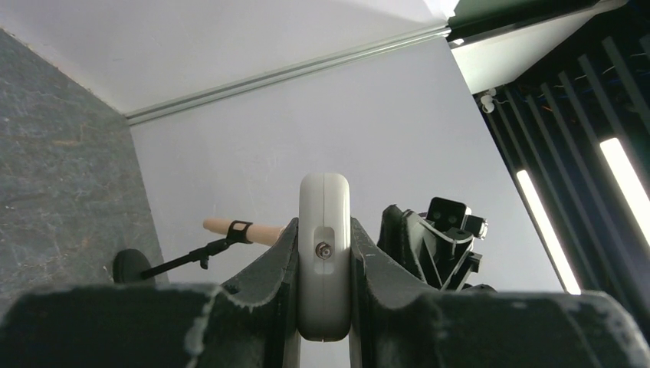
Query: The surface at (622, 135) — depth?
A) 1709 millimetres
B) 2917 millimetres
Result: A
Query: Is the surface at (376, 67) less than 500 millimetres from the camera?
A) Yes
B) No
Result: B
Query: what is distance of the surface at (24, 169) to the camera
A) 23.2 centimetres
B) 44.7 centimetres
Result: B
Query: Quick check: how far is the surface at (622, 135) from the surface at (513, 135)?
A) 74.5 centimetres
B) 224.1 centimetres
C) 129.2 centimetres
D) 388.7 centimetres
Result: A
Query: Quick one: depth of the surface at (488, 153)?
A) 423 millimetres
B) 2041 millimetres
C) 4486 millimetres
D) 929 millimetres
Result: D
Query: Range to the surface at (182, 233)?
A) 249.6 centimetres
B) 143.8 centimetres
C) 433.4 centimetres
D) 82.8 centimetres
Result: D
